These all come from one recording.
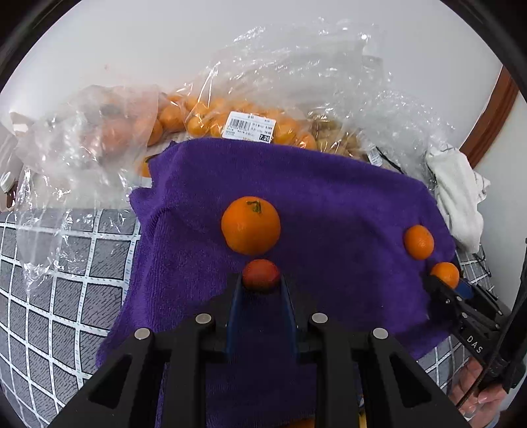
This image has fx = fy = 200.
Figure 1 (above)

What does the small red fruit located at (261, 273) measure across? 2.2 cm
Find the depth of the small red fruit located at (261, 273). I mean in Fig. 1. 11.4 cm
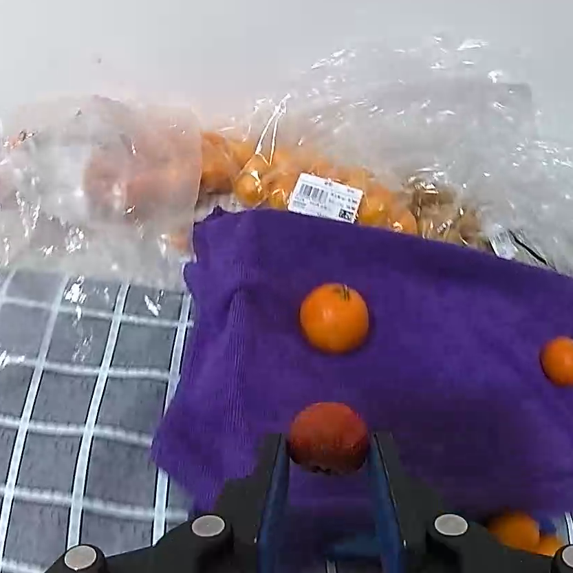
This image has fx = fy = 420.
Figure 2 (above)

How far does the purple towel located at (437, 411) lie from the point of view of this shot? 26.3 cm
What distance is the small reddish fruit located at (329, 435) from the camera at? 11.5 cm
